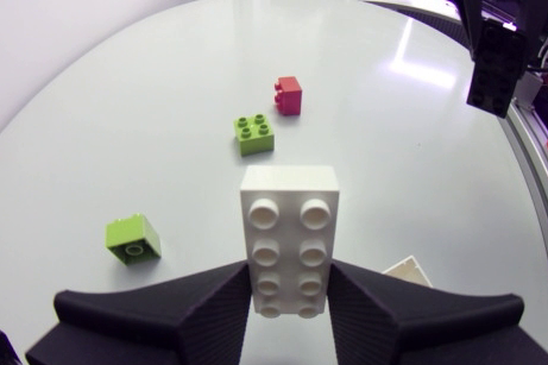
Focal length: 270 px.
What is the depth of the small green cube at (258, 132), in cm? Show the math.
Actual size ≈ 3.0 cm
Opposite edges: (237, 137), (271, 130)
Apparent size = √((271 - 237)² + (137 - 130)²) = 35 px
Distance from the camera = focal length × actual size / apparent size = 270 × 3.0 / 35 = 23.1 cm
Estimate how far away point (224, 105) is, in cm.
29.3
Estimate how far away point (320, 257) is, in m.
0.100
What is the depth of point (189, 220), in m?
0.200
